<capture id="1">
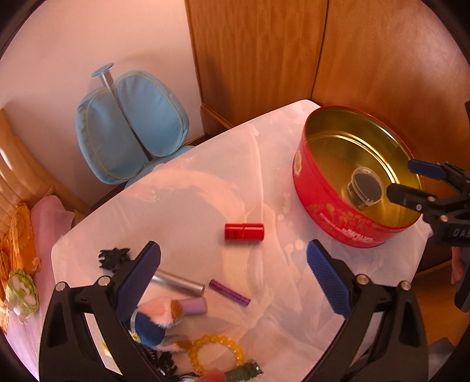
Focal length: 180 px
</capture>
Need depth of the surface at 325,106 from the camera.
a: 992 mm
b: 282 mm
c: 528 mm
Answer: b: 282 mm
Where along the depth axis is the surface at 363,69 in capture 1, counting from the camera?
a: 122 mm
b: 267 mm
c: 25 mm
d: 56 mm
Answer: b: 267 mm
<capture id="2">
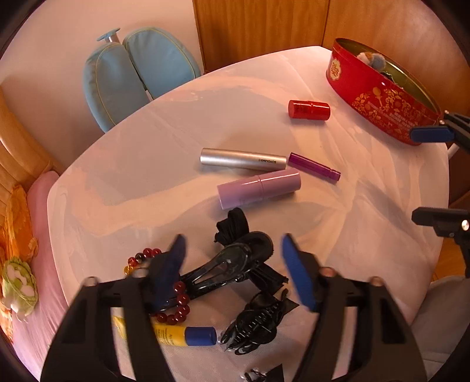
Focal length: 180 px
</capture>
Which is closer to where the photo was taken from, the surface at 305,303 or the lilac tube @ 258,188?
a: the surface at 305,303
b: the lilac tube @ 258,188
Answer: a: the surface at 305,303
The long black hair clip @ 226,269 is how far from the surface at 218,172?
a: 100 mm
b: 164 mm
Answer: a: 100 mm
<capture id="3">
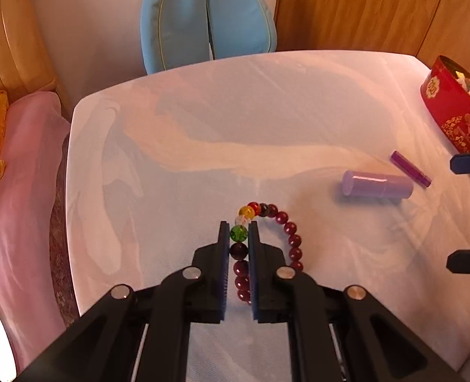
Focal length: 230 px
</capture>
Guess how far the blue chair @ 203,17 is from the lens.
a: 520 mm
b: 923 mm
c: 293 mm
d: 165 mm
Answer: a: 520 mm
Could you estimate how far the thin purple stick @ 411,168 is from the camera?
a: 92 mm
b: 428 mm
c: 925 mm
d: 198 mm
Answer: d: 198 mm
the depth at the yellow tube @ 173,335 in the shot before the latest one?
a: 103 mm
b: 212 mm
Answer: a: 103 mm
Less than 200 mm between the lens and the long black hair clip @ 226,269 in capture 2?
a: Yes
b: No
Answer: a: Yes
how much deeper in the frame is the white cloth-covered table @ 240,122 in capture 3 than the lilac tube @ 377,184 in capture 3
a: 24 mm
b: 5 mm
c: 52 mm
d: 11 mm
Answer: c: 52 mm
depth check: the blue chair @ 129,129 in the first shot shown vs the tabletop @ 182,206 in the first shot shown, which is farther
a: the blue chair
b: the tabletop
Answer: a: the blue chair
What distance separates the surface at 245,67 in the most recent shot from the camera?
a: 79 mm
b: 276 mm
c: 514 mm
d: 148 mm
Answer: b: 276 mm
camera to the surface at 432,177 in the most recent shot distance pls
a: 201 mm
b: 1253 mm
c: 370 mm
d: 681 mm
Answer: a: 201 mm
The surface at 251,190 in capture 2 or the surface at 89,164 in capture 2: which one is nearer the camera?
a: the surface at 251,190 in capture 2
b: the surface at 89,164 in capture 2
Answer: a: the surface at 251,190 in capture 2
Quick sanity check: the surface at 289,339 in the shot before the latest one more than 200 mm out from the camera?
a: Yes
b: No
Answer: b: No
